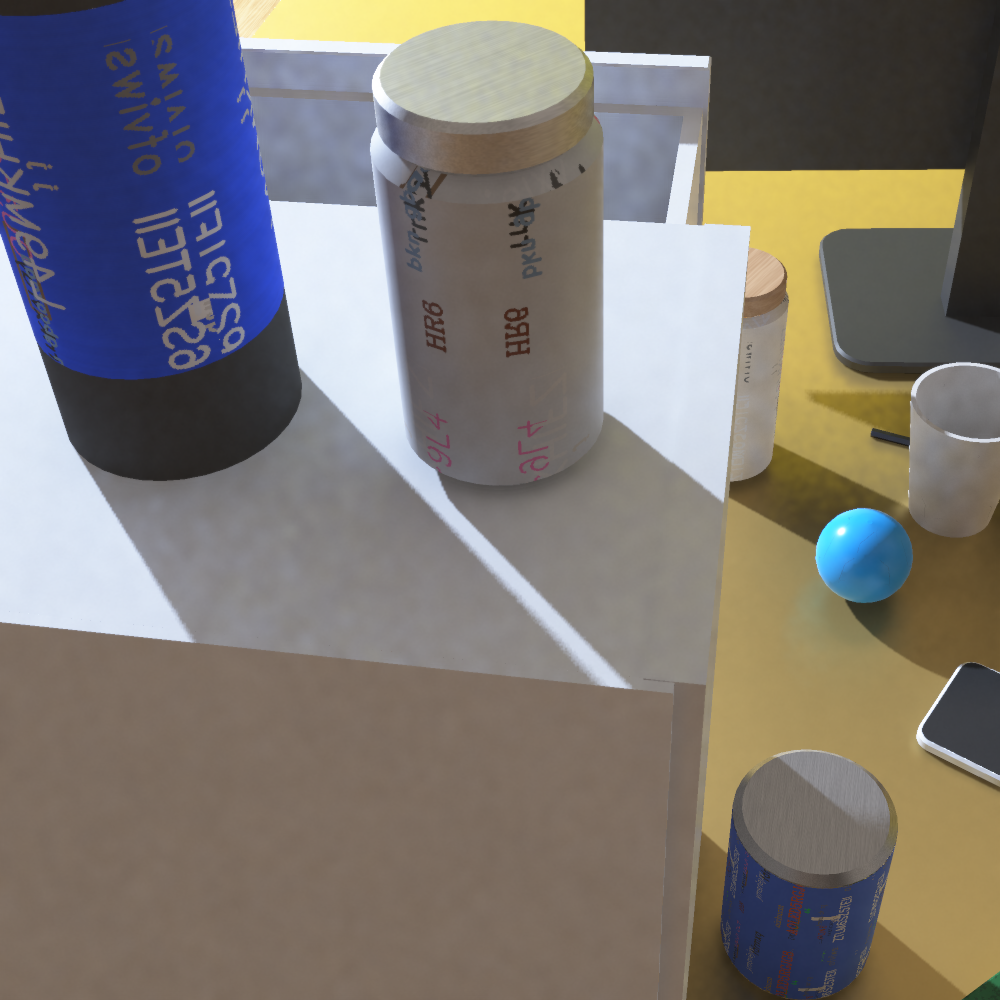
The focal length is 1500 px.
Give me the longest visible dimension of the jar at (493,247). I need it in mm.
128 mm.
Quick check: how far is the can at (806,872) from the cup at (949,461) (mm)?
332 mm.
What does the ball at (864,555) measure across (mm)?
55 mm.
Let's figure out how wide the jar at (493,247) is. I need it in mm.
59 mm.
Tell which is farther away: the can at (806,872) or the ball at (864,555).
The ball.
